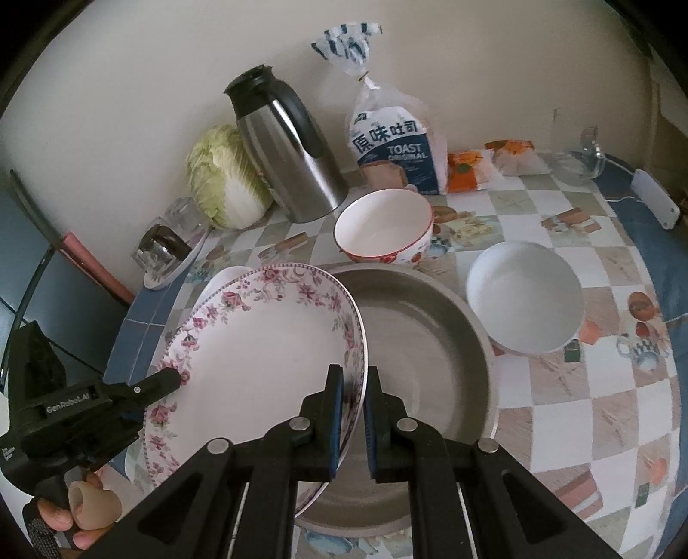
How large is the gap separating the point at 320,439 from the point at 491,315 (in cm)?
19.8

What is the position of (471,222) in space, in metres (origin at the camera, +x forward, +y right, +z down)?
(0.312, 0.164, -0.107)

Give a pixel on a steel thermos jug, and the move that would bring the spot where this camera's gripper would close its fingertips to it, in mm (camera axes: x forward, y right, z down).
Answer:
[293, 151], offset (212, -84, -263)

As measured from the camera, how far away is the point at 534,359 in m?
0.201

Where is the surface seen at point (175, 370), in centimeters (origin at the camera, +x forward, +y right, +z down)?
(17.1, -13.6, 5.3)

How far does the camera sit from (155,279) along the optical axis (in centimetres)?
54.7

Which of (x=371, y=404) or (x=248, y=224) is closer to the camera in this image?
(x=371, y=404)

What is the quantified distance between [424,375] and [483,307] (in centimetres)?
8.1

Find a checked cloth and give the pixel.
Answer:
(581, 409)

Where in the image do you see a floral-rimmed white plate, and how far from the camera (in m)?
(267, 344), 0.184 m

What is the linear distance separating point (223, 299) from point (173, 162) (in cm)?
59.7

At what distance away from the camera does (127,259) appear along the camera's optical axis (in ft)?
3.103

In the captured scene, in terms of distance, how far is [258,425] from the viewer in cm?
15.0

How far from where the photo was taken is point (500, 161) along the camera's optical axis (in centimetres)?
32.6

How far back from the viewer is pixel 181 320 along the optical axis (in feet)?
1.376

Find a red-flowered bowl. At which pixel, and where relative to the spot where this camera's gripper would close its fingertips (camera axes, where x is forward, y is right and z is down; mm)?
(383, 228), offset (206, 45, -134)

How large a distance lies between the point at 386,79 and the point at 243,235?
40.7 cm

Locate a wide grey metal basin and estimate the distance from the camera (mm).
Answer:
(430, 344), 216 mm

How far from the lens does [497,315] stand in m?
0.214

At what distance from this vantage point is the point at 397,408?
8.8cm

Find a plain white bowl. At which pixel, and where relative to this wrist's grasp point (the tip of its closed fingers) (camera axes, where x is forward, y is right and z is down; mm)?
(525, 301), offset (80, 166, -38)

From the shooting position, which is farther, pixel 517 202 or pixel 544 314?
pixel 517 202

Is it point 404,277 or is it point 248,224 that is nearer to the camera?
point 404,277
